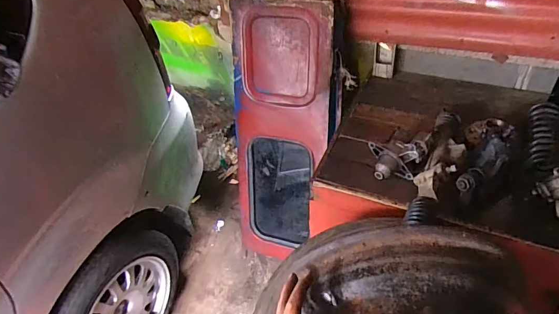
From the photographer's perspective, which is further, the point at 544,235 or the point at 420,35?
the point at 420,35

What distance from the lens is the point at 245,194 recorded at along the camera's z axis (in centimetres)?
152.3

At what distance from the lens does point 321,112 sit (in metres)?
1.266

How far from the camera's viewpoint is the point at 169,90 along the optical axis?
4.662 ft

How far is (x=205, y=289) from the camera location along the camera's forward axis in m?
1.697

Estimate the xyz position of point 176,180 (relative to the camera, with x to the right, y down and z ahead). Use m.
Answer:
(-0.387, 0.089, 1.489)

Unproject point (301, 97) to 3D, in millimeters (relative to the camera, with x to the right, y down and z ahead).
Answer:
(73, -197, 1277)

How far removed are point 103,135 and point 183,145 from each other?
0.353 metres

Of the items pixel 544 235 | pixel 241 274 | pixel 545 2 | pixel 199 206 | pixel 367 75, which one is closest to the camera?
pixel 544 235

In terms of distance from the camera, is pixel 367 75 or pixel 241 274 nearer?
pixel 367 75

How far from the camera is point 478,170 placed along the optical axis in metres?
0.878

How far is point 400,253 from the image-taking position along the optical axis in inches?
18.88

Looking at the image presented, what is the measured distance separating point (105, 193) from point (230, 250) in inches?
29.17

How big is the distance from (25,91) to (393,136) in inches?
36.12

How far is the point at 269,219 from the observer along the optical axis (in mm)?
1547

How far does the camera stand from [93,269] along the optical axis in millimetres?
1165

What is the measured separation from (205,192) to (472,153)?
1.355 m

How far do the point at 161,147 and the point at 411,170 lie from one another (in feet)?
2.806

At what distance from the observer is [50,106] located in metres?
1.028

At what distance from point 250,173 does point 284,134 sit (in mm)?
215

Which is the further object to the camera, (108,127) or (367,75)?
(367,75)

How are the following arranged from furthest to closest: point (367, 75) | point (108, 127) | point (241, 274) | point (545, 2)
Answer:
1. point (241, 274)
2. point (367, 75)
3. point (108, 127)
4. point (545, 2)

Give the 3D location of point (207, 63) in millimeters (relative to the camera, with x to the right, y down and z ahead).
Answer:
(-348, -455, 1911)
